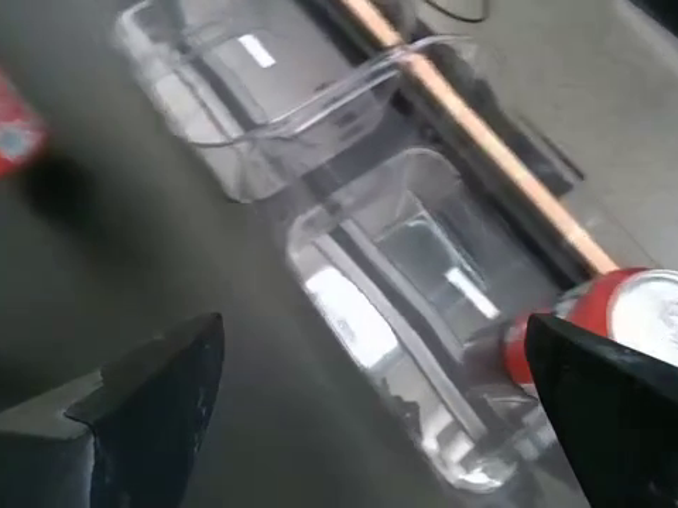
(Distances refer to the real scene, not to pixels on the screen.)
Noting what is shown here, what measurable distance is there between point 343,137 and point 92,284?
8.77 inches

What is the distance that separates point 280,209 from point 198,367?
0.27 metres

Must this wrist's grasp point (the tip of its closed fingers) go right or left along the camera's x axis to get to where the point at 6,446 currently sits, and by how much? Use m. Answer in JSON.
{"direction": "left", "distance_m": 0.040}

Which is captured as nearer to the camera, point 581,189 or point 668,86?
point 581,189

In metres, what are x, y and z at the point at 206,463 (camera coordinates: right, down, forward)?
(-0.087, 0.138, 0.298)

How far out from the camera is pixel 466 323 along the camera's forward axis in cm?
32.6

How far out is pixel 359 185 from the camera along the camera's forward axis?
0.36m

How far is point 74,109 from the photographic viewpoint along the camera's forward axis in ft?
1.24

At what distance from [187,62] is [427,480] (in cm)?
37.7

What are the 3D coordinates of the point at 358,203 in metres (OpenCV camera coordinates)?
(0.014, -0.038, 0.353)

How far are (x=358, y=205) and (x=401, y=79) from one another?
111mm

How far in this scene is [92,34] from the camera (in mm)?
403

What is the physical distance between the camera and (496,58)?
142.0 cm

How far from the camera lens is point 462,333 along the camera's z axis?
1.064ft

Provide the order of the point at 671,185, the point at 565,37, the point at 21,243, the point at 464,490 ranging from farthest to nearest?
1. the point at 565,37
2. the point at 671,185
3. the point at 21,243
4. the point at 464,490

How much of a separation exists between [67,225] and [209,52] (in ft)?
0.61

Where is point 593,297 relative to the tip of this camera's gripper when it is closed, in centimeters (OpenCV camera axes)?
(11.2, 0.1, 10.8)

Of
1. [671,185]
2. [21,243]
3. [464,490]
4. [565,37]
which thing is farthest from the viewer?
[565,37]

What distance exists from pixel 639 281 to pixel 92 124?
39.8 cm

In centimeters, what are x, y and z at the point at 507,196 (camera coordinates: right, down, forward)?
(12.5, -4.2, 34.1)

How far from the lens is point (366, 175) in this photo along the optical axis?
14.18 inches

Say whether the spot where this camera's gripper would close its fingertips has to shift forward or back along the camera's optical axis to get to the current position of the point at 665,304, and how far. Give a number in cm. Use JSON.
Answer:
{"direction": "forward", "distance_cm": 9.5}

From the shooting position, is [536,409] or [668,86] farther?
[668,86]

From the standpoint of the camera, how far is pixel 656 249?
1231 mm

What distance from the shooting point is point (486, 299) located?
33.2cm

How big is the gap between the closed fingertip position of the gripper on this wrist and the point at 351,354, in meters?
0.22

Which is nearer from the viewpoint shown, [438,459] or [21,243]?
[438,459]
